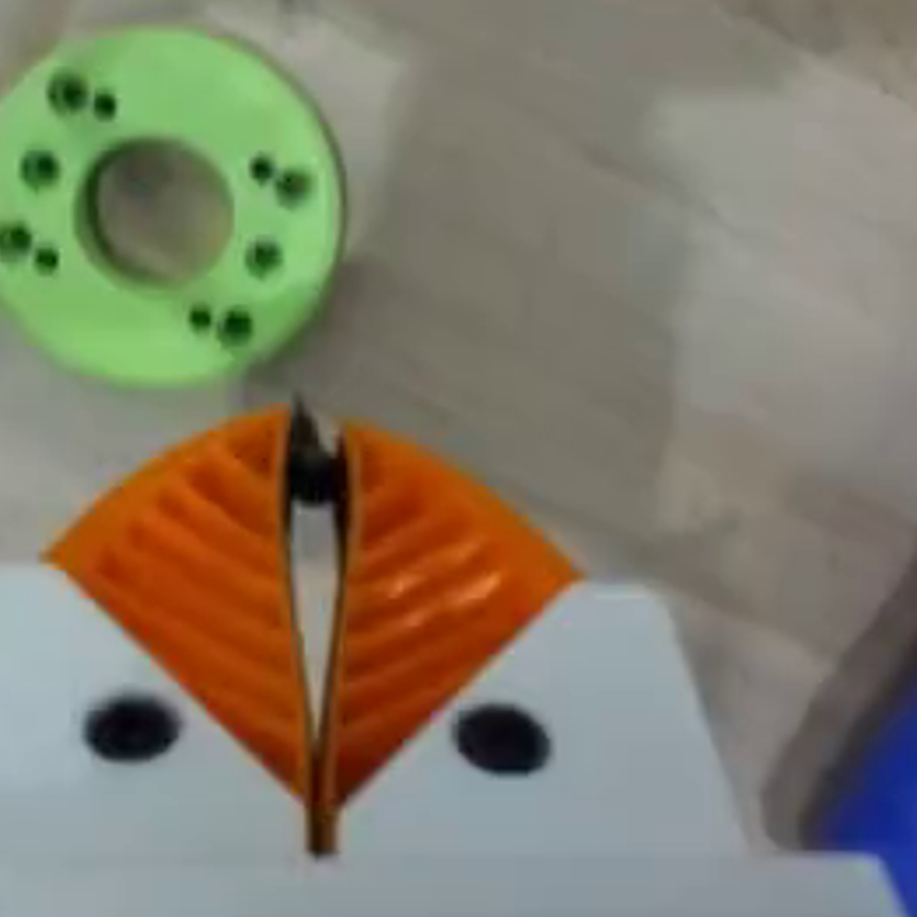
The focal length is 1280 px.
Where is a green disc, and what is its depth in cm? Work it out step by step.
Location: (162, 204)
Opposite edges: (155, 29), (155, 383)
Apparent size = 383 − 29 = 354 px
True size ≈ 8.5 cm
Depth = focal length × true size ÷ apparent size = 1280 × 8.5 ÷ 354 = 30.7 cm
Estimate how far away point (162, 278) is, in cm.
32.1
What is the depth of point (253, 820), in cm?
12.5
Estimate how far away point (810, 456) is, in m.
0.34
